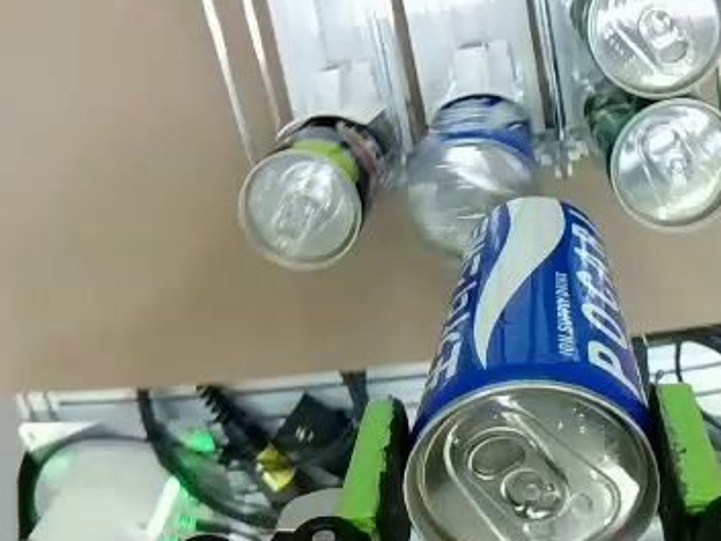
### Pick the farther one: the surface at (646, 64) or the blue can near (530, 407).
the surface at (646, 64)

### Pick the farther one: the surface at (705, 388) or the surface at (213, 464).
the surface at (213, 464)

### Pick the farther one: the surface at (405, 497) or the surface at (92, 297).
the surface at (92, 297)

